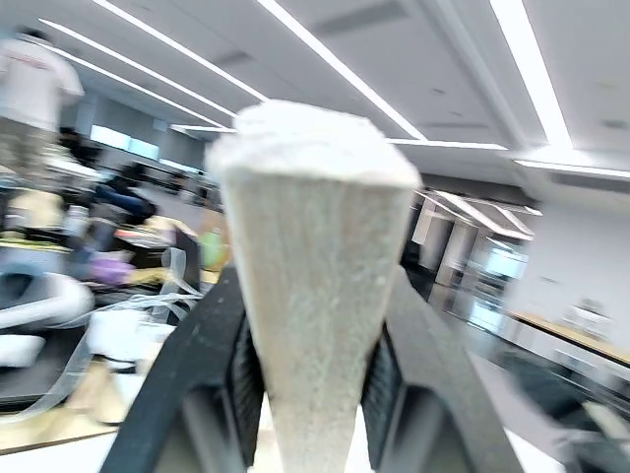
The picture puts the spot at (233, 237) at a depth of 52 millimeters.
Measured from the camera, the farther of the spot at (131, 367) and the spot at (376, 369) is the spot at (131, 367).
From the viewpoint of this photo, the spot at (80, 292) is 630 millimeters away.
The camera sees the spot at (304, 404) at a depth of 71 millimeters.
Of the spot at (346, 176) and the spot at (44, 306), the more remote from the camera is the spot at (44, 306).
